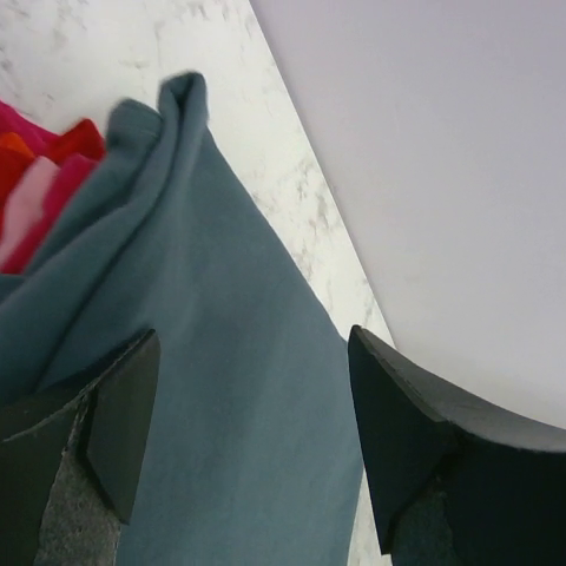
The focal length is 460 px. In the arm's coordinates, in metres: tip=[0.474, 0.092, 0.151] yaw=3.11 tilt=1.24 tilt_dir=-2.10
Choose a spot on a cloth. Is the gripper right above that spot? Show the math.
Cloth: pixel (76, 170)
Spot straight below the gripper: (193, 341)
Error right in the image ~ -0.036 m
Error up in the image ~ 0.057 m
Image right, in the arm's axes = (cos(yaw), sin(yaw)) = (cos(3.11), sin(3.11)) = (-1.000, 0.032)
Image up, in the arm's axes = (-sin(yaw), cos(yaw)) = (-0.032, -1.000)
Move = error right * image right + error up * image up = -0.036 * (-1.000, 0.032) + 0.057 * (-0.032, -1.000) = (0.034, -0.058) m
Target = tip + move = (0.474, 0.092) + (0.034, -0.058) = (0.508, 0.034) m
Length of the move = sqrt(0.034**2 + (-0.058)**2) = 0.067 m
Lined up (within 0.02 m)? 0.067 >= 0.02, so no
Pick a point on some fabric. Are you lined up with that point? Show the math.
Fabric: pixel (22, 211)
Spot straight below the gripper: (193, 341)
Error right in the image ~ -0.045 m
Error up in the image ~ 0.044 m
Image right, in the arm's axes = (cos(yaw), sin(yaw)) = (cos(3.11), sin(3.11)) = (-1.000, 0.032)
Image up, in the arm's axes = (-sin(yaw), cos(yaw)) = (-0.032, -1.000)
Move = error right * image right + error up * image up = -0.045 * (-1.000, 0.032) + 0.044 * (-0.032, -1.000) = (0.044, -0.045) m
Target = tip + move = (0.474, 0.092) + (0.044, -0.045) = (0.518, 0.047) m
Length of the move = sqrt(0.044**2 + (-0.045)**2) = 0.063 m
Lined up (within 0.02 m)? 0.063 >= 0.02, so no
